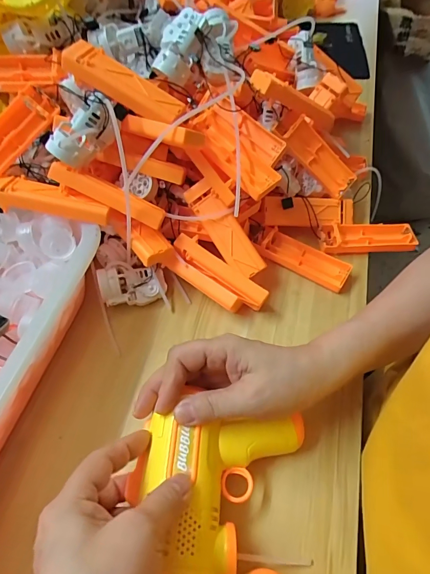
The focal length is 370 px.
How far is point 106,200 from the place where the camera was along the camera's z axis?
34.4cm

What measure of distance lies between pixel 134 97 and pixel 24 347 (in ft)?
0.765

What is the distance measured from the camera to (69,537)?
177 mm

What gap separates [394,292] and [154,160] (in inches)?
10.10

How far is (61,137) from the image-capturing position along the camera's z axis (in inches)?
12.63

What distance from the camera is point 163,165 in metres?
0.368

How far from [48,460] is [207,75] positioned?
0.410m

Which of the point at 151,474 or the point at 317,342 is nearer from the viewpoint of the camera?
the point at 151,474

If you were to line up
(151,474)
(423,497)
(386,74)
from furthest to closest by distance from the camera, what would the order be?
1. (386,74)
2. (151,474)
3. (423,497)

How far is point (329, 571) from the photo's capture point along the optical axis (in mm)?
258

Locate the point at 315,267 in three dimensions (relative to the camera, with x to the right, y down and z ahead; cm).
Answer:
(11.1, -2.1, 40.6)

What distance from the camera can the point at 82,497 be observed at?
203mm

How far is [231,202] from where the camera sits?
0.357 m

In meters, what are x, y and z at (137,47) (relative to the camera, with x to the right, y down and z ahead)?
(-0.079, -0.243, 0.374)

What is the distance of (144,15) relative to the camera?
440 mm

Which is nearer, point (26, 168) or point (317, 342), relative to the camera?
point (317, 342)

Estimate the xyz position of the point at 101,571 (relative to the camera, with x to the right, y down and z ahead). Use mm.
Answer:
(-50, 125, 163)

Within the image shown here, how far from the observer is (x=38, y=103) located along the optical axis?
1.150 ft

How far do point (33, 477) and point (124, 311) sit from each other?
17.3 centimetres

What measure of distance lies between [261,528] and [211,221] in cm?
26.5

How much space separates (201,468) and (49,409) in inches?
7.59

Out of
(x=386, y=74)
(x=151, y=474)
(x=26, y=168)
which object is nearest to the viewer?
(x=151, y=474)

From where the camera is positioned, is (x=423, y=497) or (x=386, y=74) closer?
(x=423, y=497)
